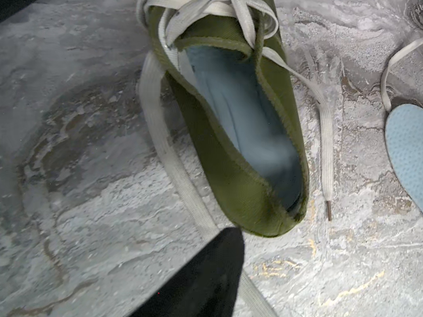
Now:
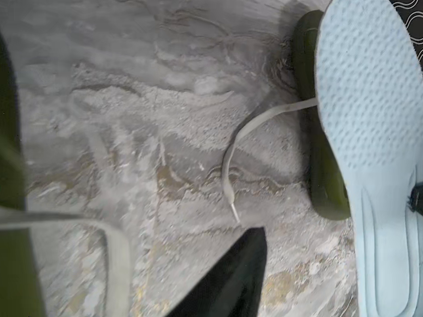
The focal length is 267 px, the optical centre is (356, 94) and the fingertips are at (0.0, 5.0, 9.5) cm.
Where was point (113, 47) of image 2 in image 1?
out of view
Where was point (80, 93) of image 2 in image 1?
[298, 25]
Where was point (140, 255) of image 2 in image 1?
[335, 131]
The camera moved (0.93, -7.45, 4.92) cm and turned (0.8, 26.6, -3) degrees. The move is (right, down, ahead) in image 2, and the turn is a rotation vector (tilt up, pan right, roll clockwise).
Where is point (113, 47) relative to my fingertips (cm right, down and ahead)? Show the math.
In image 1: out of view, so can't triangulate
Depth by eye ≈ 21.1 cm
Right of the camera ≈ -19.3 cm
Down from the camera ≈ -3.4 cm
From the fingertips = (right, down, depth) − fingertips = (-19.3, -3.4, 21.1) − (0.0, 5.0, 9.5) = (-19.3, -8.4, 11.6) cm
Between the fingers? no
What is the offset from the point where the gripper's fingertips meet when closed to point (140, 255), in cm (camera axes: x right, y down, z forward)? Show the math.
In image 1: (335, 131)
Lens distortion: small
Corrected for the turn = (335, 131) rotated by (-0.8, -26.6, 3) degrees = (192, 136)
Disparity in y = 136 − 255 = -119 px
Pixels from centre = 136 − 94 = 42 px
Depth = (focal length × move down − pixels from centre × move ahead) ÷ disparity = (267 × (-7.45) − 42 × 4.92) ÷ (-119) = (-1989.15 − 206.64) ÷ (-119) = -2195.79 ÷ (-119) = 18.5 cm
Right of the camera ≈ -15.0 cm
Down from the camera ≈ 10.5 cm
From the fingertips = (right, down, depth) − fingertips = (-15.0, 10.5, 18.5) − (0.0, 5.0, 9.5) = (-15.0, 5.5, 9.0) cm
Between the fingers? no
